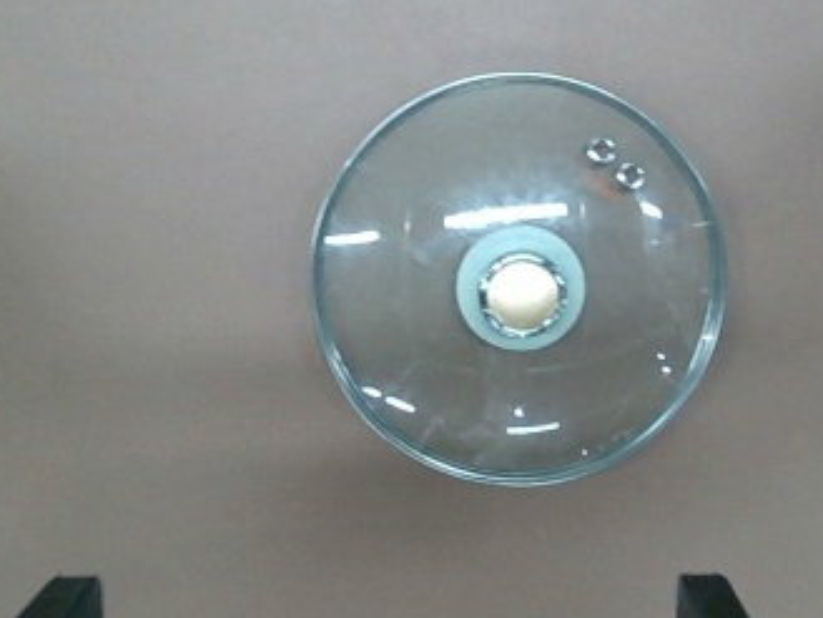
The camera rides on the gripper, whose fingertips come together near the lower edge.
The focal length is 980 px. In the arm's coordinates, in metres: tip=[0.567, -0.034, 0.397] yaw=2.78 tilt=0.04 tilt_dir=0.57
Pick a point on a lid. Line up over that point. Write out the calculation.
Lid: pixel (518, 280)
Where the gripper would land: (452, 257)
Gap right in the image ≈ 0.036 m
Gap up in the image ≈ -0.004 m
Image right, in the arm's axes = (cos(yaw), sin(yaw)) = (cos(2.78), sin(2.78)) = (-0.935, 0.354)
Image up, in the arm's axes = (-sin(yaw), cos(yaw)) = (-0.354, -0.935)
Move = gap right × image right + gap up × image up = 0.036 × (-0.935, 0.354) + (-0.004) × (-0.354, -0.935) = (-0.032, 0.016) m
Goal = tip + move = (0.567, -0.034) + (-0.032, 0.016) = (0.535, -0.018) m
Length of the move = √((-0.032)² + 0.016²) = 0.036 m
Lined up already (within 0.02 m)? 0.036 ≥ 0.02, so no
